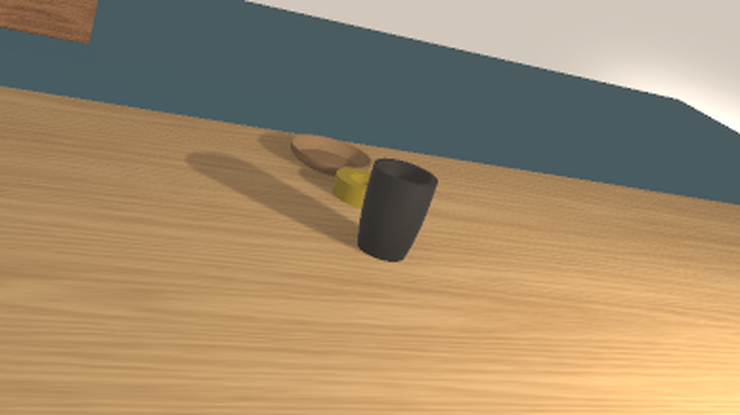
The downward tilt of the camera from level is 20 degrees.
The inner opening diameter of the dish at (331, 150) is 3.3 inches.
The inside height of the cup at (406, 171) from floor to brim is 2.7 inches.
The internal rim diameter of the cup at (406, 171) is 1.9 inches.
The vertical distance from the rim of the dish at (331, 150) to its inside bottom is 0.5 inches.
